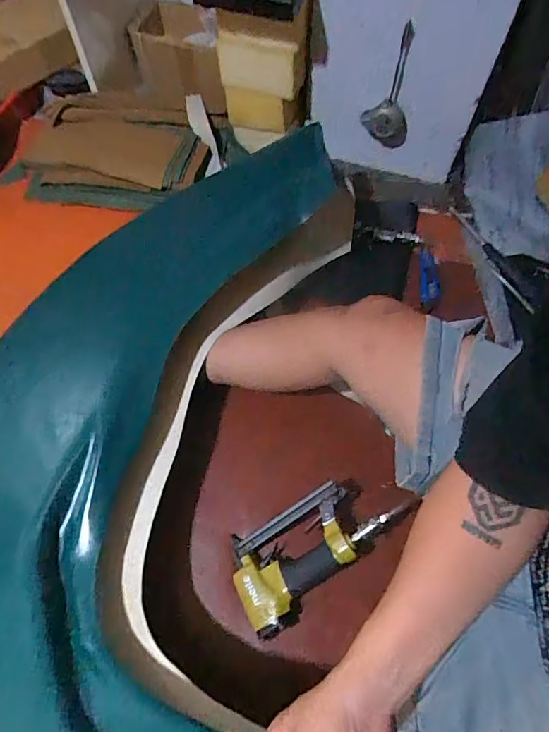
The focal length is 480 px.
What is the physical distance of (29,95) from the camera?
3.221 ft

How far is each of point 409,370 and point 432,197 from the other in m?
0.508

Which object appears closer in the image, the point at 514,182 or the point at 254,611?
the point at 254,611

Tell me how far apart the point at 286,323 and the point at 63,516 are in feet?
1.241

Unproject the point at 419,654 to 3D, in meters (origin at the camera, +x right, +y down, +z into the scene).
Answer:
(0.123, 0.244, 0.406)

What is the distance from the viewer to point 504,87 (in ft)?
2.666

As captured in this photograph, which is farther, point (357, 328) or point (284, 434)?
point (284, 434)

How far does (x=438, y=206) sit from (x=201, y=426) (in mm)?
659

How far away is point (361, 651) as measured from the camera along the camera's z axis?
40.7 cm

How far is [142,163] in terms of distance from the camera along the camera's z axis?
114.7 cm

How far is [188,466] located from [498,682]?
69.7 cm

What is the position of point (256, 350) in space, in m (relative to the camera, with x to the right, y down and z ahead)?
(-0.026, -0.022, 0.686)

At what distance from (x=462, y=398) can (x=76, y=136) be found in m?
0.990

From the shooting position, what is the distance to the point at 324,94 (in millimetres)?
928

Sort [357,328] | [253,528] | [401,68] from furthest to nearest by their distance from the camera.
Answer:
1. [401,68]
2. [253,528]
3. [357,328]

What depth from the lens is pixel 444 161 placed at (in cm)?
95.6

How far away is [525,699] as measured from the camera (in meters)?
0.419

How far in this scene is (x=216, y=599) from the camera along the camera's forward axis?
26.22 inches

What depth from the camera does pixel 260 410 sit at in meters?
0.778

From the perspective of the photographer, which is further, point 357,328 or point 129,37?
point 129,37

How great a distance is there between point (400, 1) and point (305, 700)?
3.057ft

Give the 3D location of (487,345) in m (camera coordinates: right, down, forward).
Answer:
(0.259, -0.024, 0.582)

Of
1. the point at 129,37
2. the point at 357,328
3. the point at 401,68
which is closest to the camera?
the point at 357,328
